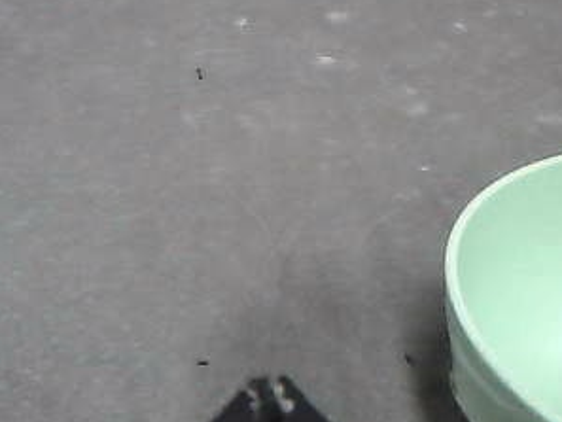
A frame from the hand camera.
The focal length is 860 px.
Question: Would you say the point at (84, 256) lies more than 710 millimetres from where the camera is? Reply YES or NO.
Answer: NO

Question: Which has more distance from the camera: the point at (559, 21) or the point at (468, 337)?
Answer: point at (559, 21)

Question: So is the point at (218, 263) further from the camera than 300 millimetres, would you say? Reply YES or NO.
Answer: YES

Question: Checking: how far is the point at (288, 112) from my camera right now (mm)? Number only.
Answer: 475

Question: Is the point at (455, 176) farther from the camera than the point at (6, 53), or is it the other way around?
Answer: point at (6, 53)

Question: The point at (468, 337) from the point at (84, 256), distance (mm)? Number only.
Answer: 201

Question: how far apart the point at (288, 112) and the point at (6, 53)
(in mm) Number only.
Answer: 197

